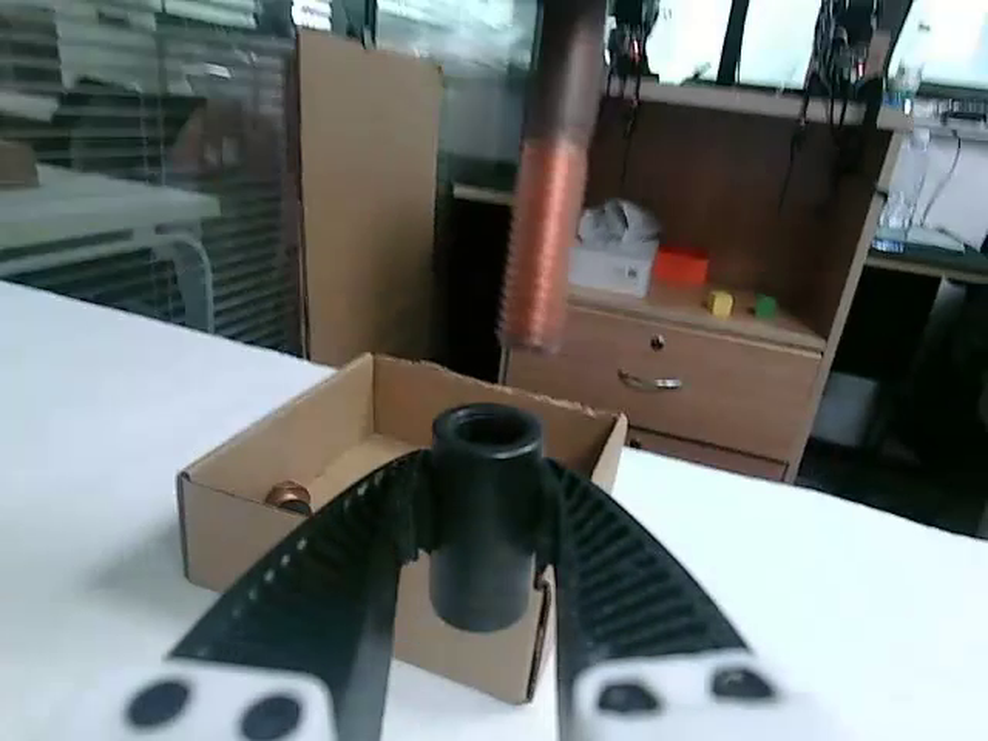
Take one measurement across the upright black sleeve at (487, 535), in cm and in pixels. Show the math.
Actual span ≈ 4.3 cm
Opposite edges: (484, 633), (492, 403)
Span in pixels = √((492 - 484)² + (633 - 403)²) = 230 px
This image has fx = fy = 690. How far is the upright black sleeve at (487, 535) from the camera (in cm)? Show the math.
Distance = focal length × actual span / span in pixels = 690 × 4.3 / 230 = 12.9 cm
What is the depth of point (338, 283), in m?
1.291
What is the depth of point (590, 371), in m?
1.199
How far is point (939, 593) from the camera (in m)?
0.347
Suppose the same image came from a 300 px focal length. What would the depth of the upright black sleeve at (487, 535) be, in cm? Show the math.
Distance = focal length × actual span / span in pixels = 300 × 4.3 / 230 = 5.6 cm
